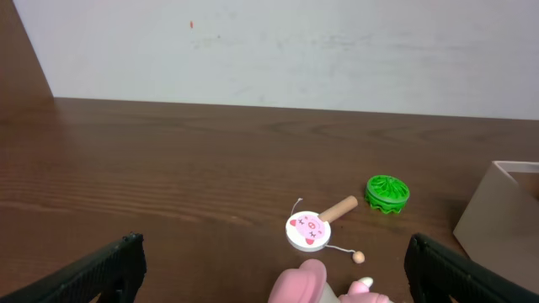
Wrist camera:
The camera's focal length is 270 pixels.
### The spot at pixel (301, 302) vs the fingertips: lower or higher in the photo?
Lower.

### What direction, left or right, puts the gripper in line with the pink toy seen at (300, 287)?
right

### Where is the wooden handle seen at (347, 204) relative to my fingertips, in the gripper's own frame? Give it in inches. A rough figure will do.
right 4, down 5, forward 8

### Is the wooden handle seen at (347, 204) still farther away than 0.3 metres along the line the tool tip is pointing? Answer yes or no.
No.

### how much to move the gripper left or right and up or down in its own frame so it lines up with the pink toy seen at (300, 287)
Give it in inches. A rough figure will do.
right 1, down 4

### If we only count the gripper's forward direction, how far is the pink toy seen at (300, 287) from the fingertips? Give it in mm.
66

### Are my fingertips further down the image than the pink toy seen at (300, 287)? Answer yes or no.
No.

